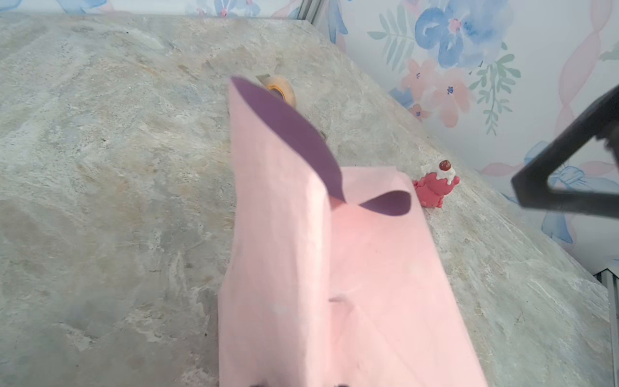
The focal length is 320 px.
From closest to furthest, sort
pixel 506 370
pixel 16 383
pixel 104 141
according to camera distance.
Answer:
pixel 16 383 < pixel 104 141 < pixel 506 370

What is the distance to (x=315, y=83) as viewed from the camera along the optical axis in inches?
20.84

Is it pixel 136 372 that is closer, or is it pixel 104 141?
pixel 136 372

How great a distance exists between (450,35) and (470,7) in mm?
47

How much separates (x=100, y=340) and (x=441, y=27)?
0.66m

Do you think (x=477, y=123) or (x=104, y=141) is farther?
(x=477, y=123)

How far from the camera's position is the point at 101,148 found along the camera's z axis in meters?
0.28

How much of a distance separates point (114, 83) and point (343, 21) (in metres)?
0.51

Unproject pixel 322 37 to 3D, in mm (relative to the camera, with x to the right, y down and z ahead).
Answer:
(24, -287, 665)

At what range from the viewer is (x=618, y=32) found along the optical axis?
47.8cm

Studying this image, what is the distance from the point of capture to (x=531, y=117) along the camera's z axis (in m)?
0.56

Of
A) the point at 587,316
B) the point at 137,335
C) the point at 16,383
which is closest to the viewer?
the point at 16,383

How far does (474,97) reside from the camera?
1.975 feet

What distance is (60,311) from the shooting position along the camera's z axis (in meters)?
0.19

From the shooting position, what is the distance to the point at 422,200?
1.442ft

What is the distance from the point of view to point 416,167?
49.7 cm

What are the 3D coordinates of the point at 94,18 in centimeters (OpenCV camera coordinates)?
(-25.2, -19.1, 38.6)

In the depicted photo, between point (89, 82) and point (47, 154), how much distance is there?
0.328ft

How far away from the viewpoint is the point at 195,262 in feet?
0.80

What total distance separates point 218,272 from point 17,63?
0.860 feet

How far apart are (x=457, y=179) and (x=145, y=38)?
417 mm

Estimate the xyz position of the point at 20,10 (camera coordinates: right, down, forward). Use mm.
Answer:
(-321, -189, 364)
